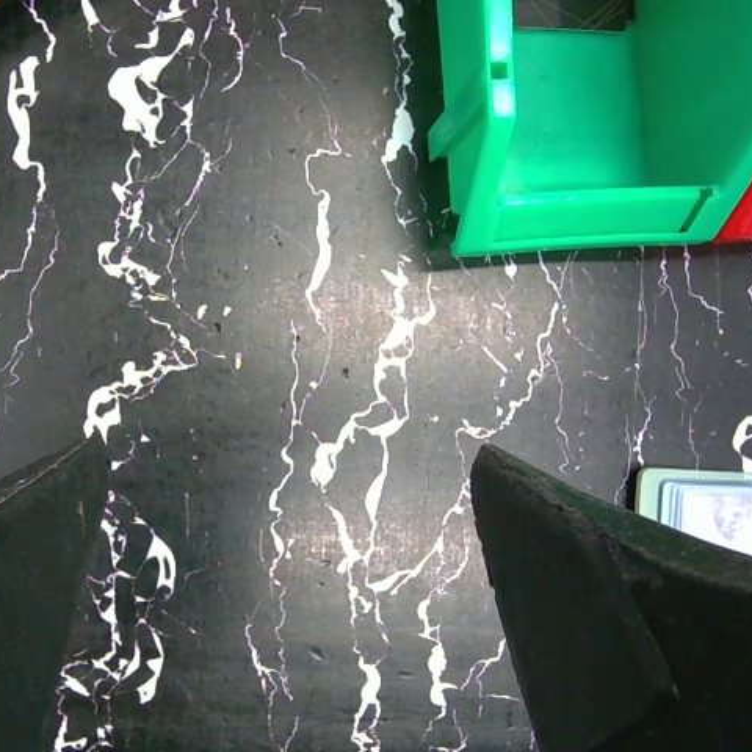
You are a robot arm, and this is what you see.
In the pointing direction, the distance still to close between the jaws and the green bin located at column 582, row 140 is 20.2 cm.
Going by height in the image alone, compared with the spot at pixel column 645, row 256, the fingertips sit lower.
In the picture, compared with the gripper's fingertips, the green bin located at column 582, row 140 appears higher.
